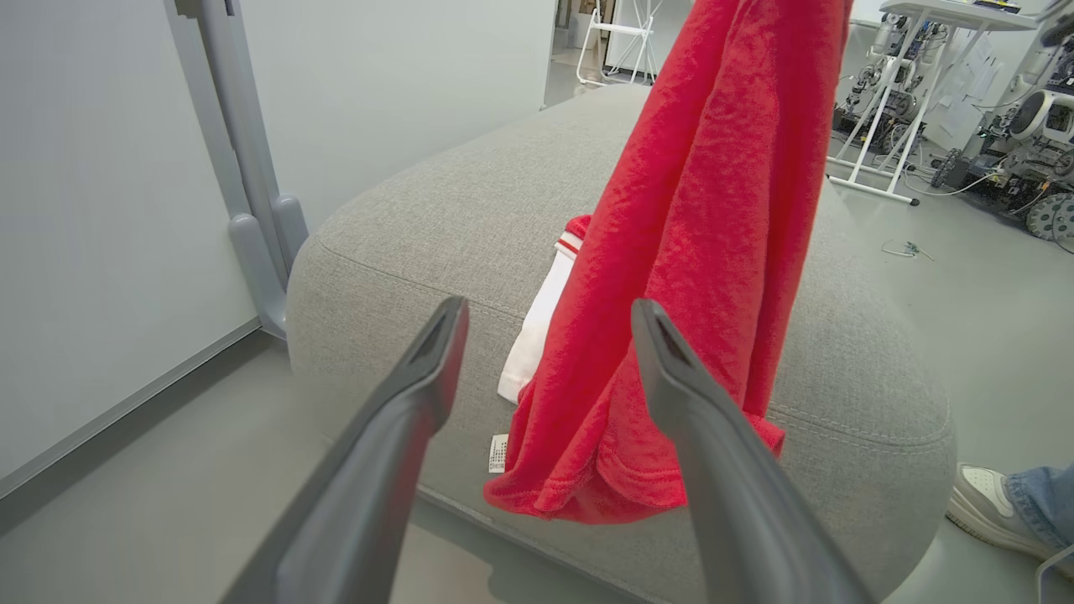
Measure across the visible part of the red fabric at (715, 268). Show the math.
Actual size ≈ 10.2 cm
Endpoints: (591, 223), (793, 297)
Size in pixels = √((793 − 591)² + (297 − 223)²) = 215 px
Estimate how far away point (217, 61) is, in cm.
46.3
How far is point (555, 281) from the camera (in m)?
0.30
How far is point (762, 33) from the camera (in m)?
0.15
